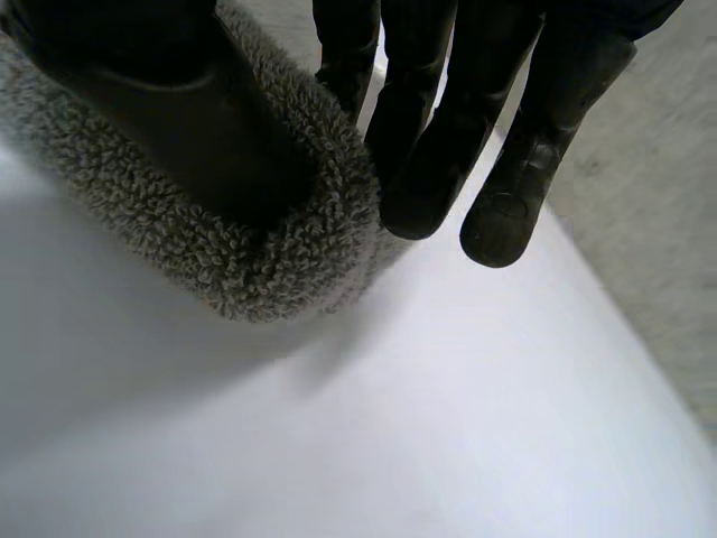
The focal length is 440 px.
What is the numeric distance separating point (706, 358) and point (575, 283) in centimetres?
22.0

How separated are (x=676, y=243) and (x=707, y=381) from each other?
0.598 feet

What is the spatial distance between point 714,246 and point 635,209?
9.4 cm

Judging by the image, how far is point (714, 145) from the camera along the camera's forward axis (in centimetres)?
50.9

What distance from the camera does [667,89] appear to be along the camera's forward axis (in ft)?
1.713

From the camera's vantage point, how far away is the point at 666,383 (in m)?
0.561

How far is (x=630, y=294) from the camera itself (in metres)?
0.585

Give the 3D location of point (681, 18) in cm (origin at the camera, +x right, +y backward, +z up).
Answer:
(37.6, -50.3, 28.4)

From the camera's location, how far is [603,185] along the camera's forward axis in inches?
22.71

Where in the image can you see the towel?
(259, 270)

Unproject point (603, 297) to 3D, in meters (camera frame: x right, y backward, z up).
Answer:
(0.318, -0.561, -0.041)

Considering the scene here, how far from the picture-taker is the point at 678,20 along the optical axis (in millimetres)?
506

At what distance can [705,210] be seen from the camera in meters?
0.525

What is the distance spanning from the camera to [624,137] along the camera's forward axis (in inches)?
21.81

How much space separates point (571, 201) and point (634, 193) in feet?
0.241
